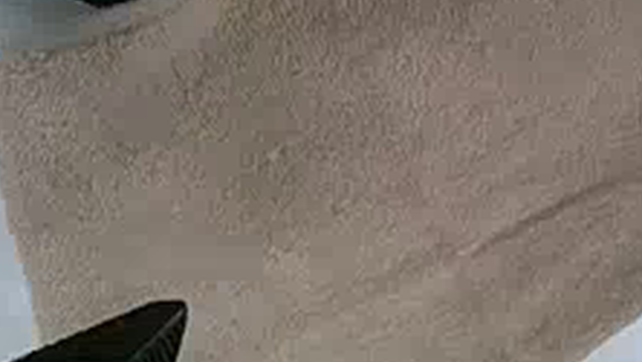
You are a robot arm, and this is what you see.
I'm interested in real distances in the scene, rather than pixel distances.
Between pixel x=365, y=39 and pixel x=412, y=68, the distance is 0.8 inches.
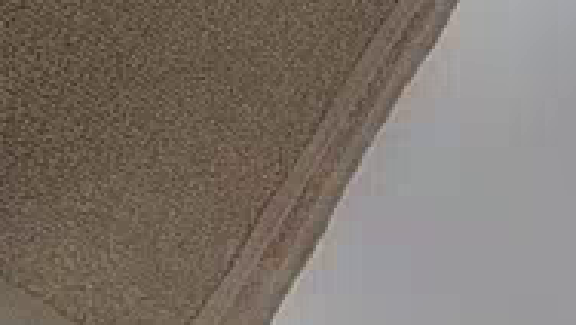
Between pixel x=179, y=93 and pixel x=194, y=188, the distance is 1.3 inches.
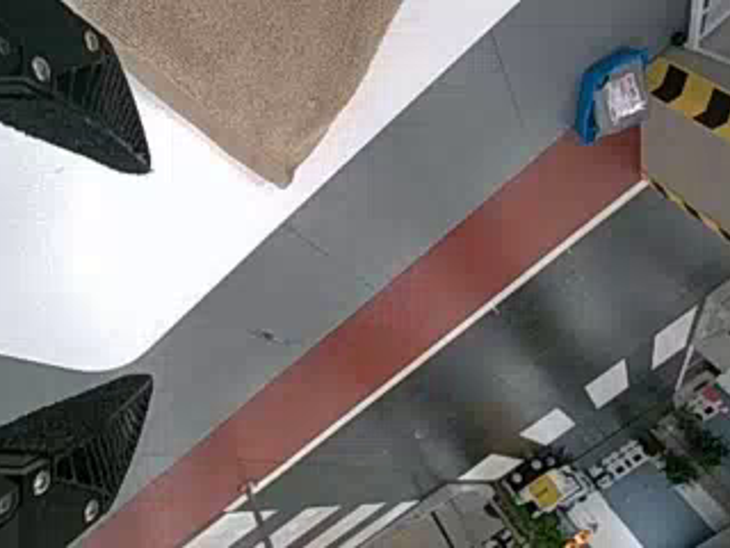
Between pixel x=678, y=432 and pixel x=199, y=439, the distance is 507.8 inches.
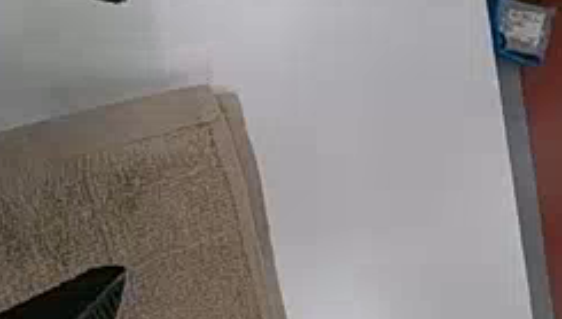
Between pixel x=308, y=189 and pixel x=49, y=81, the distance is 5.4 inches.
